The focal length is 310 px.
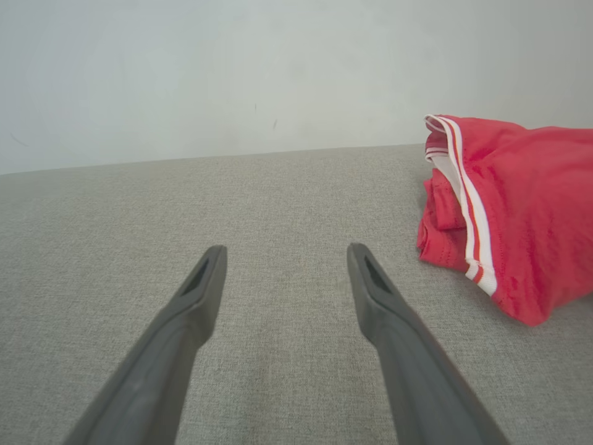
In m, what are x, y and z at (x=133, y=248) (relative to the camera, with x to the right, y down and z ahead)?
(-0.130, 0.021, 0.241)

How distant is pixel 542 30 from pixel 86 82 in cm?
74.3

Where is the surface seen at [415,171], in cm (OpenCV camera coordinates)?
(12.3, -5.3, 31.5)

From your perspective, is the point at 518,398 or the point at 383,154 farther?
the point at 383,154

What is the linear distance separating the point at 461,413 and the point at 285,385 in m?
0.116

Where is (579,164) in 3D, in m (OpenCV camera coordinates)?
(0.157, -0.032, 0.164)

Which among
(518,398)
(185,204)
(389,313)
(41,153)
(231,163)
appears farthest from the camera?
(41,153)

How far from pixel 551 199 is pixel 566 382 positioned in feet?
0.300

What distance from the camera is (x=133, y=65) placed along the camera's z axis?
1.671 feet

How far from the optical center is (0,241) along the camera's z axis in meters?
0.254

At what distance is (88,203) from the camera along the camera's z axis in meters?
0.300

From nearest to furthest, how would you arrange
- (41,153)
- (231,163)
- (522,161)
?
(522,161) → (231,163) → (41,153)

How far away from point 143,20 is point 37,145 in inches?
14.84

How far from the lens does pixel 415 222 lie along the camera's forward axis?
24.4 cm

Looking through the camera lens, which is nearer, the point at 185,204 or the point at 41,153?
the point at 185,204

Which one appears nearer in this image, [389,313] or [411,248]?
[389,313]

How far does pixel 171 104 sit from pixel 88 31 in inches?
6.53

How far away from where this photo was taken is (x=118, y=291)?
20.9 centimetres

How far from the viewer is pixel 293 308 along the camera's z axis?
0.623 feet

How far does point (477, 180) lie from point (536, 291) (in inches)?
3.11

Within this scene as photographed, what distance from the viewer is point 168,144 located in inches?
23.31

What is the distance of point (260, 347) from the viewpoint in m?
0.172

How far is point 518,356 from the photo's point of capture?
15.6 cm
